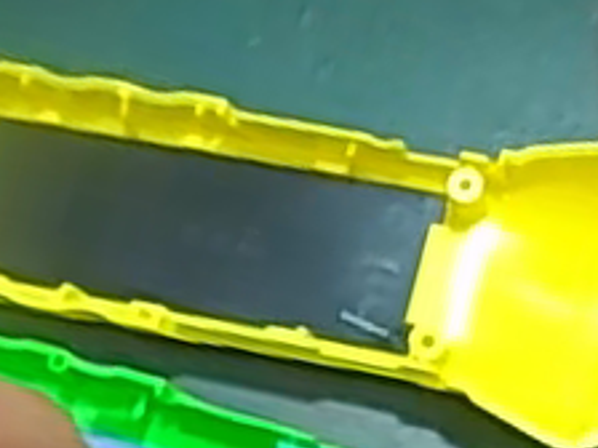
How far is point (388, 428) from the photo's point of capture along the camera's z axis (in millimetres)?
298

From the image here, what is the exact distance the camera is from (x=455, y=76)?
1.038 feet

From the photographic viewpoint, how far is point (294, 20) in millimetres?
327

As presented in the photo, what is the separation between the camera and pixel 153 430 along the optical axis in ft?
0.97

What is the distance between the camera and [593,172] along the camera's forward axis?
0.28 metres

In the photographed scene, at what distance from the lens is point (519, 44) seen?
0.32 meters

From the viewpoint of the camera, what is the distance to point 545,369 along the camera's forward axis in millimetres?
291

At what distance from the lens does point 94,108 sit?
30.9cm

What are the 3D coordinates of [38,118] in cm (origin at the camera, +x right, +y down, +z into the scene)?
(-4.8, -2.0, 31.7)

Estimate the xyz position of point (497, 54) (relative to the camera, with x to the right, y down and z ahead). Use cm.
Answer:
(3.8, -3.3, 31.6)

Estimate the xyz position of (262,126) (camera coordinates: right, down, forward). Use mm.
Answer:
(-6, -18, 300)

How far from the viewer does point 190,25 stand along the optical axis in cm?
32.9
